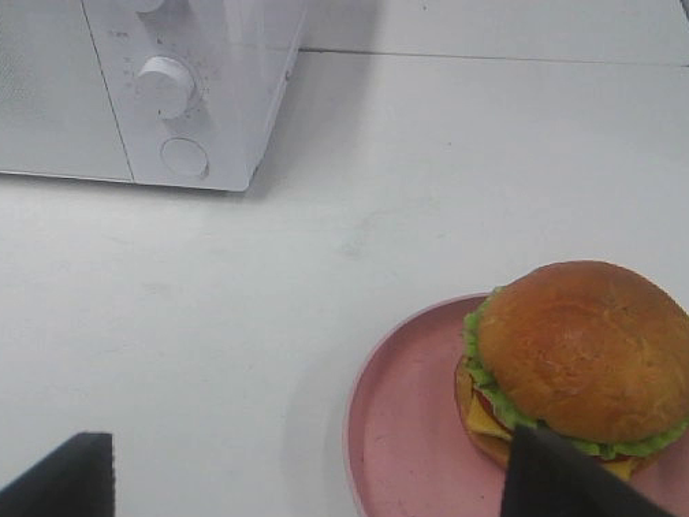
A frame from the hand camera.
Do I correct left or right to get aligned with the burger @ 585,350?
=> right
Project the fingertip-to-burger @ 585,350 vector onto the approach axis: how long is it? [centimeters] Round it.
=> 19
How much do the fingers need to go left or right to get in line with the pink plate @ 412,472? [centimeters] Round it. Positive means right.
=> +6
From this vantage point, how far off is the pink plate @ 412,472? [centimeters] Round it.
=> 38
